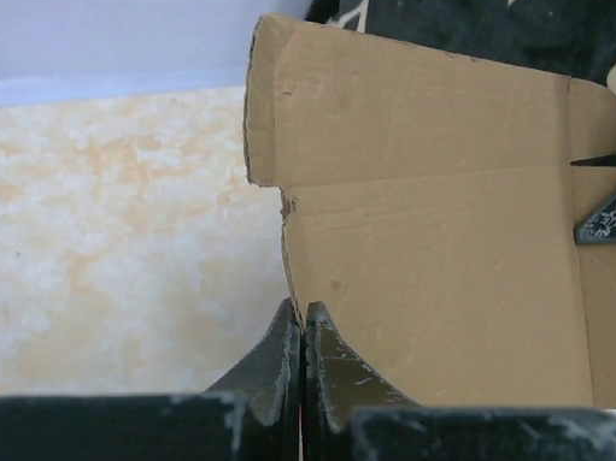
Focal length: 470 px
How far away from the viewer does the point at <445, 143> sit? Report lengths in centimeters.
23.4 centimeters from the camera.
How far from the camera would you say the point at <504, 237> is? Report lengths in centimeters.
26.3 centimeters from the camera.
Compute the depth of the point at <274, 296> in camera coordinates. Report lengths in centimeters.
40.3 centimeters from the camera.
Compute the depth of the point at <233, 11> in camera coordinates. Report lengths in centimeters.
Looks like 55.4 centimeters.
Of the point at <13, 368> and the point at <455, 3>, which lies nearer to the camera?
The point at <13, 368> is closer.
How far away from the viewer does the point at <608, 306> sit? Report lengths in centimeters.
The camera is 30.9 centimeters from the point at <608, 306>.
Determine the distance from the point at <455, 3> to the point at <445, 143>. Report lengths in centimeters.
Estimated: 29.0 centimeters.
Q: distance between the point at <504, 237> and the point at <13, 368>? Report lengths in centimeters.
About 32.7 centimeters.
